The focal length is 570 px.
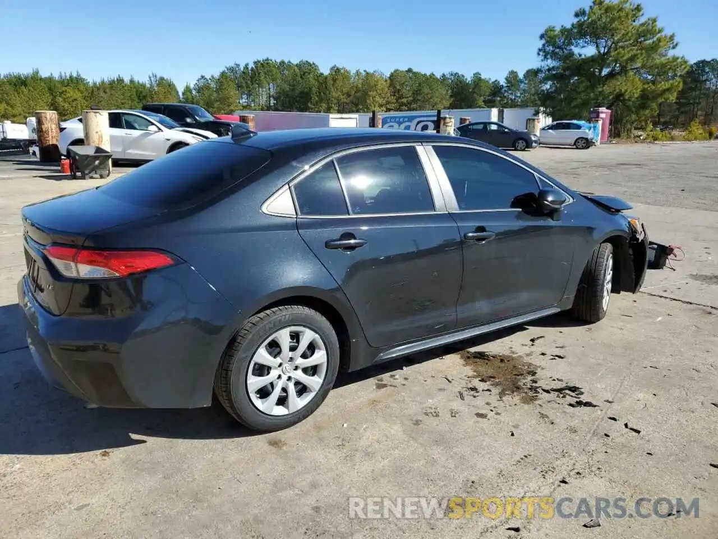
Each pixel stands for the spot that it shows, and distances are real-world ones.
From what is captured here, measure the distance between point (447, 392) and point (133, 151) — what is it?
14.4m

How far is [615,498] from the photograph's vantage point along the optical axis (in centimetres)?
265

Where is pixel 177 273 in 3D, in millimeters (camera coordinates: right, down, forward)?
(-849, 20, 2688)

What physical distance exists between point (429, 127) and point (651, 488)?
110ft

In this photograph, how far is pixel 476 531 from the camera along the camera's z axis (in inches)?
95.6

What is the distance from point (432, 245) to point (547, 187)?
136 cm

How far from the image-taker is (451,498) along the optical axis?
8.64ft

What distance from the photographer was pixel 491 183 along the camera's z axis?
409cm

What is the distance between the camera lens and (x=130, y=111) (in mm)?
16031

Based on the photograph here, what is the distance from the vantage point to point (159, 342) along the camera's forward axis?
2.67m

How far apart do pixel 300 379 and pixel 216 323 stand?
2.01 feet

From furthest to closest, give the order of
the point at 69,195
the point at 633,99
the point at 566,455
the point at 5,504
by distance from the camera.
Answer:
1. the point at 633,99
2. the point at 69,195
3. the point at 566,455
4. the point at 5,504

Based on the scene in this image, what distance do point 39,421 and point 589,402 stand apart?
3206 mm

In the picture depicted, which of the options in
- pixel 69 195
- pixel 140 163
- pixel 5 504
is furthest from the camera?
pixel 140 163

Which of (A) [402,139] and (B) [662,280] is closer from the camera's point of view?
(A) [402,139]

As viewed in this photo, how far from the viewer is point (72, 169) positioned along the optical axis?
1327cm

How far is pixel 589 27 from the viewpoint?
51375 millimetres

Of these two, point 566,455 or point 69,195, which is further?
point 69,195

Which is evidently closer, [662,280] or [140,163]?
[662,280]

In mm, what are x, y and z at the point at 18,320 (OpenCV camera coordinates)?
(-2721, 410, 4590)

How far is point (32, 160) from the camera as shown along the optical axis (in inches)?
761

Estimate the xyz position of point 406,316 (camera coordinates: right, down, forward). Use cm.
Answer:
(29, 29, 351)

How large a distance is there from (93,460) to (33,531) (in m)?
0.53
